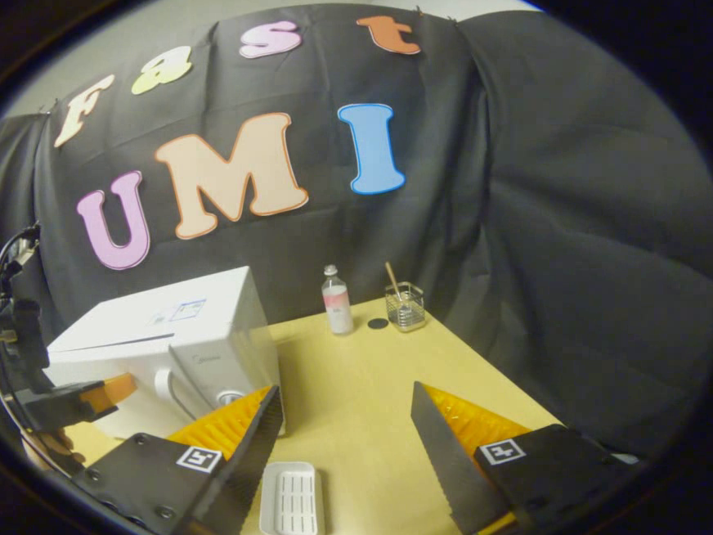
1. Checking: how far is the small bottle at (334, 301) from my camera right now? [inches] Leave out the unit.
24.2
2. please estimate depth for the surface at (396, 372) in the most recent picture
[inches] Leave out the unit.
19.1
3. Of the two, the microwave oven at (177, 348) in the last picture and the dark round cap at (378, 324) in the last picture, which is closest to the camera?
microwave oven
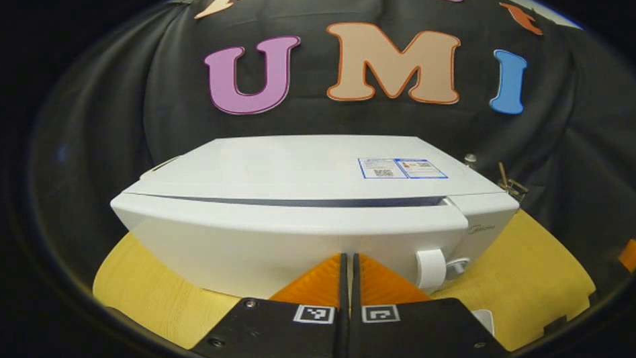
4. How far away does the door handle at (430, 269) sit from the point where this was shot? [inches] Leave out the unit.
5.3
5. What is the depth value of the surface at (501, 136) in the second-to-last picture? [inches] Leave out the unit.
26.1
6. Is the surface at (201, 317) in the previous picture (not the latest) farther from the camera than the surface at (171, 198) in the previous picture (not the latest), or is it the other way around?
surface at (171, 198) in the previous picture (not the latest)
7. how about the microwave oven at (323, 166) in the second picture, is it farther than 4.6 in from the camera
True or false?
True.
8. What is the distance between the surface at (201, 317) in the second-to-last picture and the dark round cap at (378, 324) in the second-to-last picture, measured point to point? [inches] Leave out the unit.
18.6
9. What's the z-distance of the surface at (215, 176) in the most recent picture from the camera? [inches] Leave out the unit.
8.1
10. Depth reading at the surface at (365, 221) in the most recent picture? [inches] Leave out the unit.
5.5
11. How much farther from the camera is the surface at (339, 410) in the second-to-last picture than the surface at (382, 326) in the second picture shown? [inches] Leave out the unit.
13.3
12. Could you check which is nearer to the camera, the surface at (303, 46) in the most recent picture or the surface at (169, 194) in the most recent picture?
surface at (169, 194) in the most recent picture
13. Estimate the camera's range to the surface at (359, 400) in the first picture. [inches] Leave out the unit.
16.5
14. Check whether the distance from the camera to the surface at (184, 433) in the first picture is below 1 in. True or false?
False.
